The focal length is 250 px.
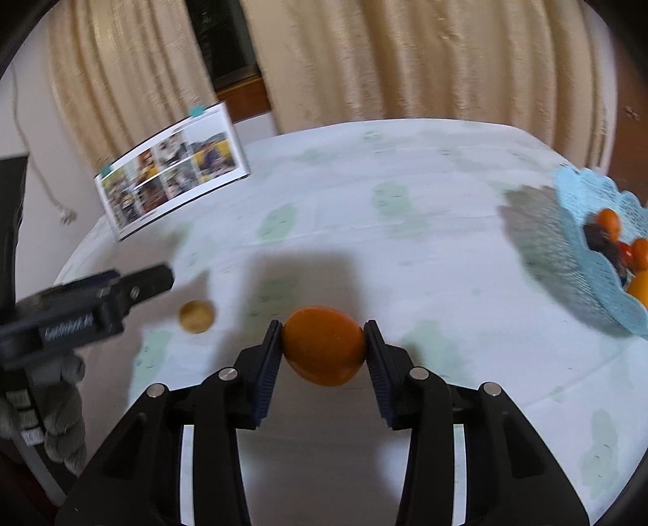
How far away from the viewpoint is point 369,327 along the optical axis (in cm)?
11.0

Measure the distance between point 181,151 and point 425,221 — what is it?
39.1 centimetres

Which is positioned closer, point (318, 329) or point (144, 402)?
point (144, 402)

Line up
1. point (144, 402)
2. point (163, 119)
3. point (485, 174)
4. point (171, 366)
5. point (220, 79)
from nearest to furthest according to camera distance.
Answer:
1. point (144, 402)
2. point (171, 366)
3. point (485, 174)
4. point (163, 119)
5. point (220, 79)

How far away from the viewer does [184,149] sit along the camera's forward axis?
346 millimetres

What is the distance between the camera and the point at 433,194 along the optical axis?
0.24 m

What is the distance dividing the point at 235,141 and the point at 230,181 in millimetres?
72

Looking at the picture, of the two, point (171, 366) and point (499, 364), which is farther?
point (171, 366)

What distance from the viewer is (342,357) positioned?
100 millimetres

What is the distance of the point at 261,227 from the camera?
26.6 centimetres

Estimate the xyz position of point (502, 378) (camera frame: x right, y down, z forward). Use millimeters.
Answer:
(106, 67, 106)

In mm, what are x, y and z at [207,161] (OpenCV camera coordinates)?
(-192, -176, 365)

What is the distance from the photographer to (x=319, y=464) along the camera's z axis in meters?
0.10

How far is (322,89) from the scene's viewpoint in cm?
54.6

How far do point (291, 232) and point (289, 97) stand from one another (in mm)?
526

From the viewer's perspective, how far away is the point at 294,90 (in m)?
0.55

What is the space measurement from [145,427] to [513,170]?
1.379 feet
